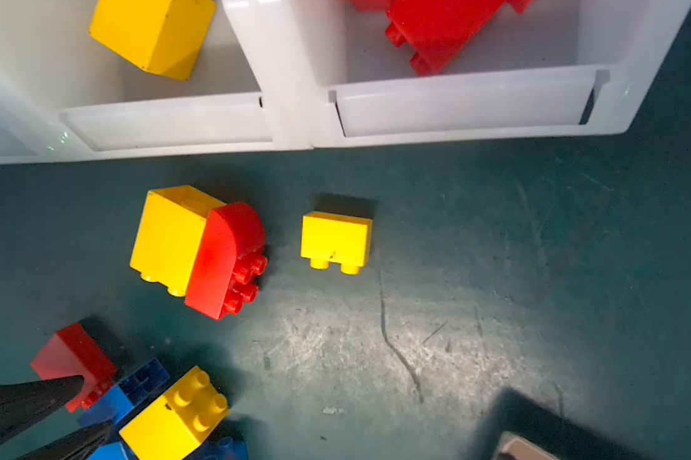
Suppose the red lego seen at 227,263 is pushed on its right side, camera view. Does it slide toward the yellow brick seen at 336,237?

No

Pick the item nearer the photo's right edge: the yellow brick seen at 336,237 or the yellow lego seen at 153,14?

The yellow brick

